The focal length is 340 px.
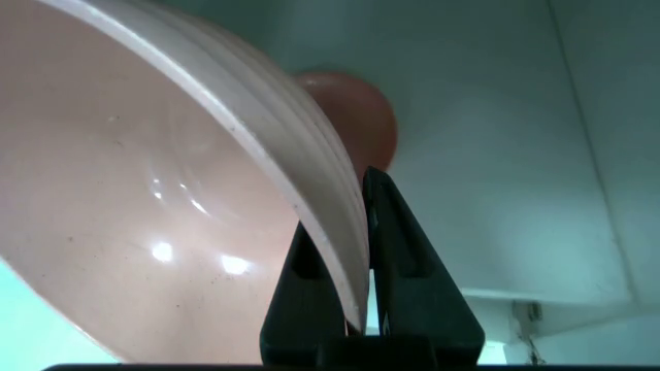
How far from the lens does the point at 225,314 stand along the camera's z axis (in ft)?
0.488

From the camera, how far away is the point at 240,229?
15.3cm

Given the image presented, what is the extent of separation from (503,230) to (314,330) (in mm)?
206

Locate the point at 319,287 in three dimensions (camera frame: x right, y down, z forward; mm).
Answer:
(-2, 22, 76)

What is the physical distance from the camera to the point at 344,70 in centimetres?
32.7

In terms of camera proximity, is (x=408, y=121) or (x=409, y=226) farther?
(x=408, y=121)

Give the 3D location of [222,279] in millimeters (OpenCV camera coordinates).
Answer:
(-49, 42, 154)

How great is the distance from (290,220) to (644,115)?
22.1cm

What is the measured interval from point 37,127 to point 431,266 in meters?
0.143

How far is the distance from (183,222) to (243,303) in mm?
47

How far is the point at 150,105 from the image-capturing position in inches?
5.22

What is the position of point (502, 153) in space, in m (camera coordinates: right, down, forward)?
(0.130, -0.026, 0.253)

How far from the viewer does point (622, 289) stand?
203 mm

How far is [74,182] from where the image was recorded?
0.138 metres

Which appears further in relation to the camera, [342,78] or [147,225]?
[342,78]

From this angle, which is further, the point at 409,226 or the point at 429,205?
the point at 429,205

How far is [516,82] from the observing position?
273 millimetres

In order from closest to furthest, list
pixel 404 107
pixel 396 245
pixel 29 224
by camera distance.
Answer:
pixel 396 245, pixel 29 224, pixel 404 107

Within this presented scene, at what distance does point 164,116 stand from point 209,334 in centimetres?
9.4

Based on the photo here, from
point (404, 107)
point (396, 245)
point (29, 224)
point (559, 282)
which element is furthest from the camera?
point (404, 107)

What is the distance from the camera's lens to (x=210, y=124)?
0.136m

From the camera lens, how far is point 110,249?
146 mm

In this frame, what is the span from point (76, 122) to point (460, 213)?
0.746ft
